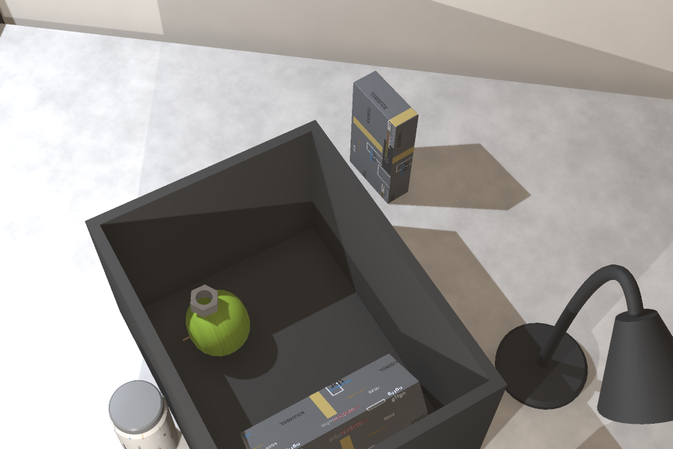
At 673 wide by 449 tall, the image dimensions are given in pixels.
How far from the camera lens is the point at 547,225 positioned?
51.97 inches

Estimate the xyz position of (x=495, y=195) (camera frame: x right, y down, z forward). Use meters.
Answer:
(0.231, -0.042, 1.347)

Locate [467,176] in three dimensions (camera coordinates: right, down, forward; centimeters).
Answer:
(19.2, -7.1, 136.5)

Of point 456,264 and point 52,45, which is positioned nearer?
point 456,264

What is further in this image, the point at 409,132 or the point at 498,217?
the point at 498,217

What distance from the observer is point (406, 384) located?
1079 mm

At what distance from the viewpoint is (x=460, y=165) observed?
4.513ft

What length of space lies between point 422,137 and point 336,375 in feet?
1.349

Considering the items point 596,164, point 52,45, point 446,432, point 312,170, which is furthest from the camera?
point 52,45

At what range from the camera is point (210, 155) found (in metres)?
1.378

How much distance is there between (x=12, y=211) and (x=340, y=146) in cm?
48.1

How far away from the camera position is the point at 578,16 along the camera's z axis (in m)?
1.367

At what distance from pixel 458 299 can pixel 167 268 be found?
1.279 feet

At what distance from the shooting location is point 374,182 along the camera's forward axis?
133.7cm

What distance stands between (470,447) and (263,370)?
0.282 metres

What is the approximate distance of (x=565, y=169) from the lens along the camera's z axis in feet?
4.509

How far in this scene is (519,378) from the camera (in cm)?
117.3

